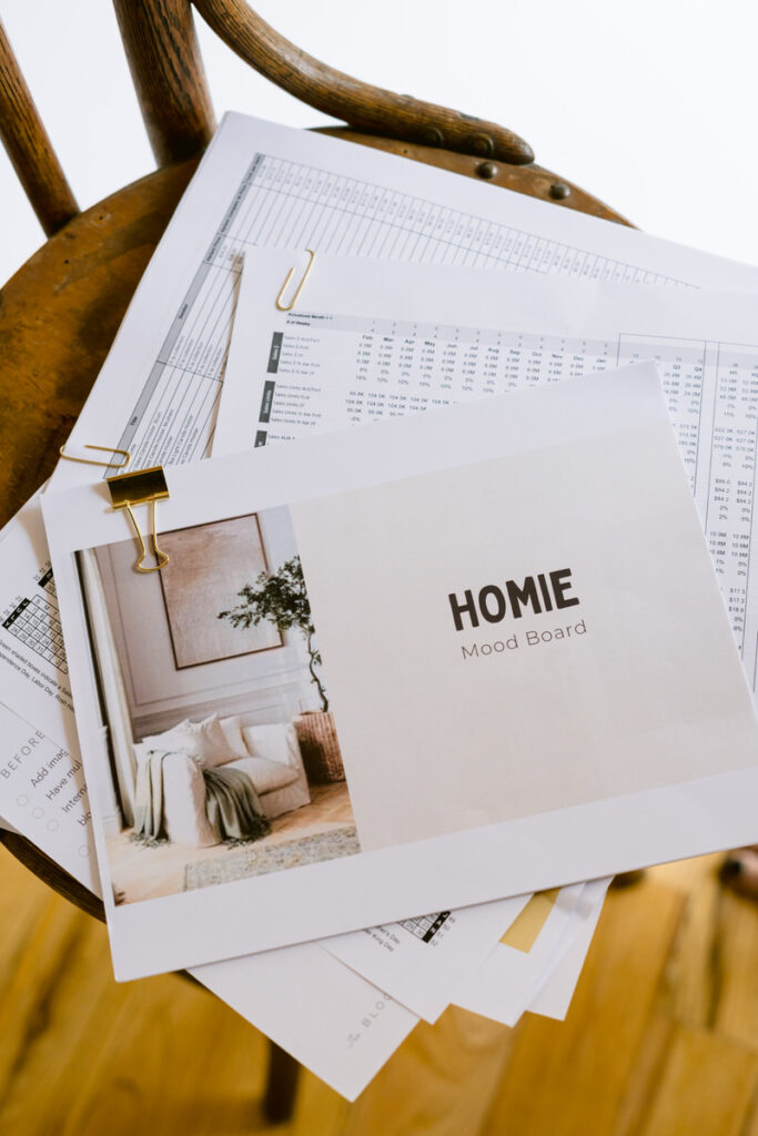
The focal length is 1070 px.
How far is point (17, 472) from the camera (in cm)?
50.3
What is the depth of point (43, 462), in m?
0.50
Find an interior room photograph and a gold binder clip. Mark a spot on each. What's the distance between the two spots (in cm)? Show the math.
Interior room photograph: at (211, 709), depth ≈ 46.1 cm
Gold binder clip: at (141, 495), depth ≈ 47.7 cm
Difference across the image ≈ 9.9 cm
Depth difference = 47.7 - 46.1 = 1.6 cm
Total distance = √(difference across the image² + depth difference²) = √(9.9² + 1.6²) = 10.0 cm
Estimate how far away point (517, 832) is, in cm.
45.7
